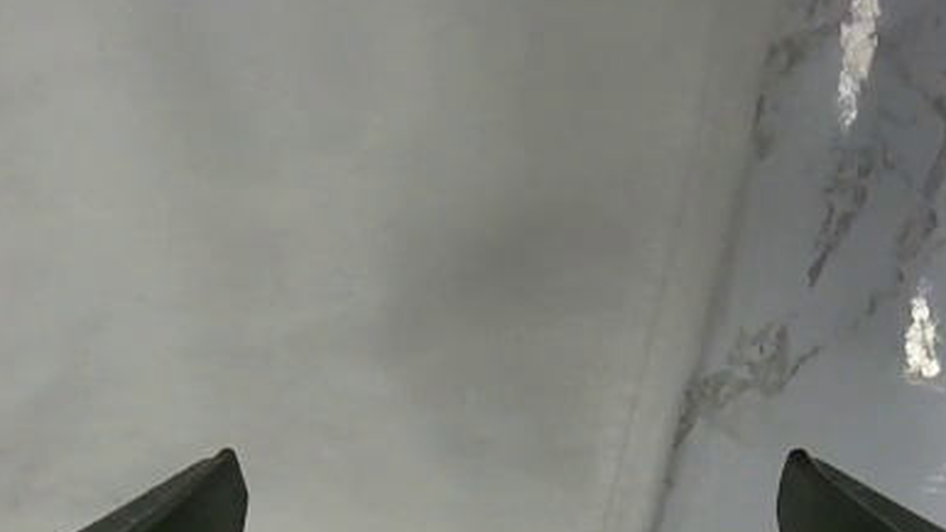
Prompt: Find: distance between gripper tips and the white cloth located at (283, 111). Use a full sentence.
Response: The distance separating the white cloth located at (283, 111) from the fingertips is 0.081 m.

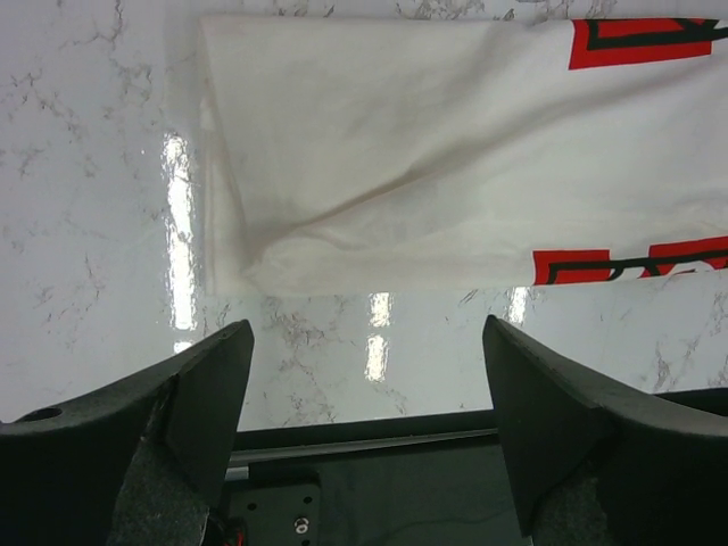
Prompt: Find: distance between gripper tips and the white cloth located at (385, 154). Use a full sentence.
Response: The distance separating the white cloth located at (385, 154) from the fingertips is 0.165 m.

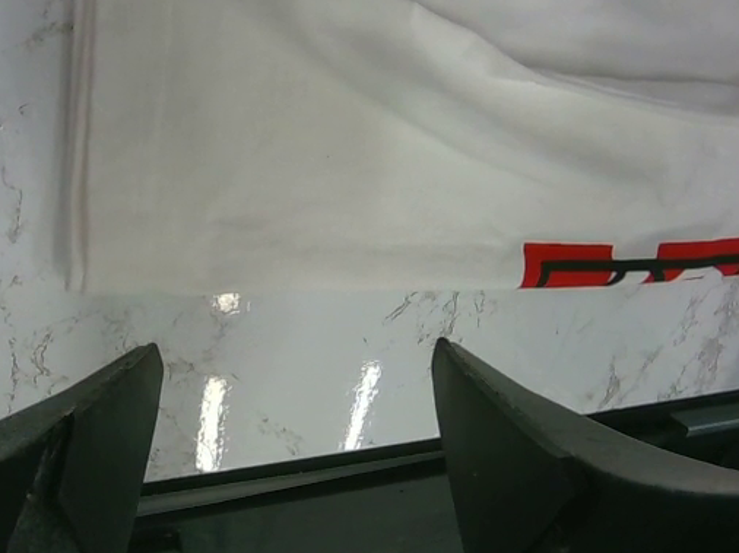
Prompt: Find: distance between gripper tips and the white cloth located at (313, 108). Use a full sentence.
Response: The distance separating the white cloth located at (313, 108) from the fingertips is 0.122 m.

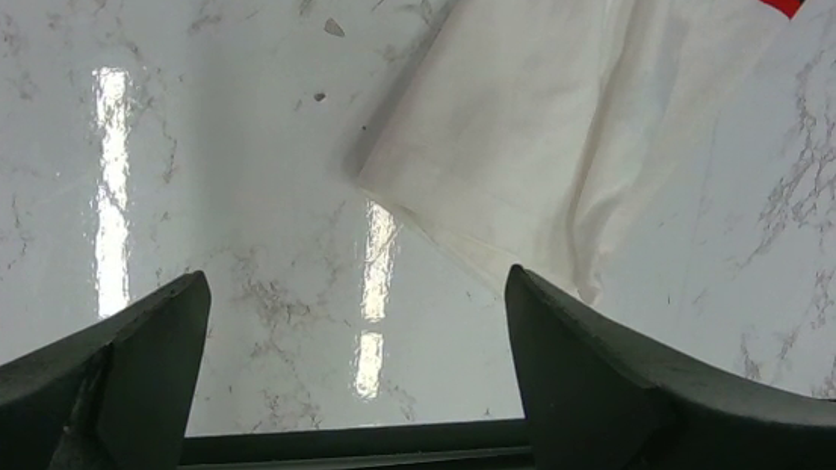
Prompt: Find: distance between gripper tips and the white cloth located at (609, 20). Use a full sentence.
Response: The distance separating the white cloth located at (609, 20) from the fingertips is 0.254 m.

